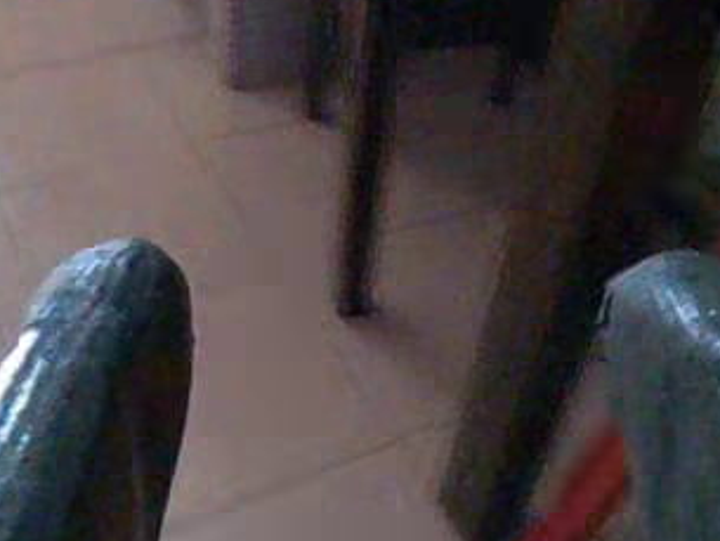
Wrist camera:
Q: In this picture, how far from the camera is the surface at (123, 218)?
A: 1.069 meters
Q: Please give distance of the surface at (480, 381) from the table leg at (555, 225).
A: 0.202 meters
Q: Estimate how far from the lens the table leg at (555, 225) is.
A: 0.593 meters
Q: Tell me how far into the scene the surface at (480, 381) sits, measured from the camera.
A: 0.756 meters
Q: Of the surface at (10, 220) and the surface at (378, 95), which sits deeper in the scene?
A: The surface at (10, 220)
